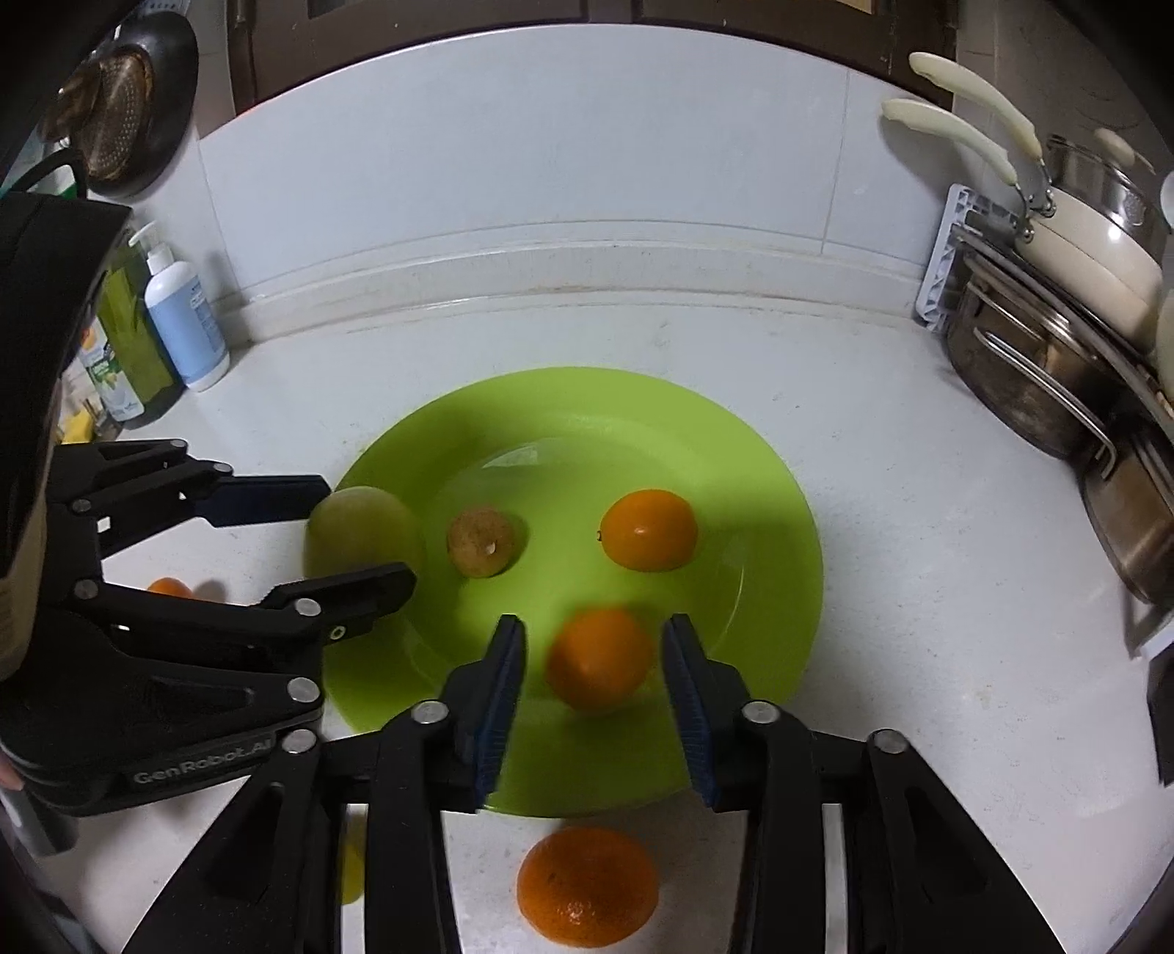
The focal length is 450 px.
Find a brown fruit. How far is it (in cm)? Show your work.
Pixel: (483, 544)
Edge pixels: (476, 509), (486, 577)
Size in the image = sqrt((486 - 476)^2 + (577 - 509)^2) = 69 px
Physical size ≈ 2.7 cm
Distance = focal length * physical size / size in the image = 450 * 2.7 / 69 = 17.6 cm
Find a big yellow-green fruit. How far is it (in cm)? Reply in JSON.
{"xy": [360, 528], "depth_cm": 13.4}
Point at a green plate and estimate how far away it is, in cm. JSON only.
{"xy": [552, 445], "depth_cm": 23.0}
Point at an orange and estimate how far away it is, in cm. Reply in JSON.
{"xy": [588, 889], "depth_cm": 8.5}
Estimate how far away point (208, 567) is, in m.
0.19
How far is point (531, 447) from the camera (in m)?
0.23
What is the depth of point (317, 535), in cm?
12.9
